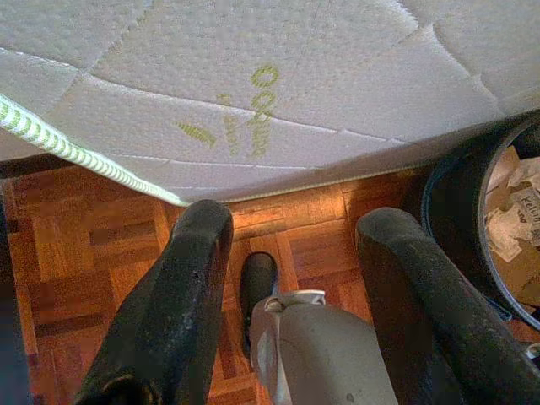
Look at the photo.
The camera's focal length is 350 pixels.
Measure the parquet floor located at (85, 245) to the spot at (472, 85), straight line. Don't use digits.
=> Sixty-five centimetres
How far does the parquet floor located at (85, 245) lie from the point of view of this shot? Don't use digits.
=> Sixty-four centimetres
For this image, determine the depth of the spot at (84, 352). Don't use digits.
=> Sixty-two centimetres
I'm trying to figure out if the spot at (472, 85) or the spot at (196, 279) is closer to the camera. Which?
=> The spot at (196, 279)
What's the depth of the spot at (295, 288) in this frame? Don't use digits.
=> Sixty-six centimetres
